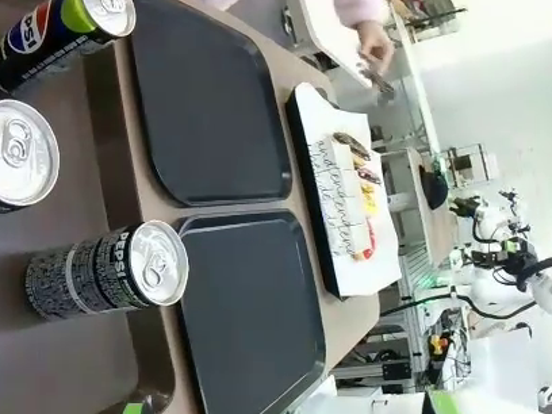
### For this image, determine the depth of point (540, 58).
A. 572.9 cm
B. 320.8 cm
B. 320.8 cm

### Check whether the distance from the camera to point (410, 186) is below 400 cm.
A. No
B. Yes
B. Yes

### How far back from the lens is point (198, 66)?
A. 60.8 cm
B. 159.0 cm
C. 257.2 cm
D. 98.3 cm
A. 60.8 cm

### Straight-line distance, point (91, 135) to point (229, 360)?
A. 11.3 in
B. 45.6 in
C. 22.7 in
A. 11.3 in

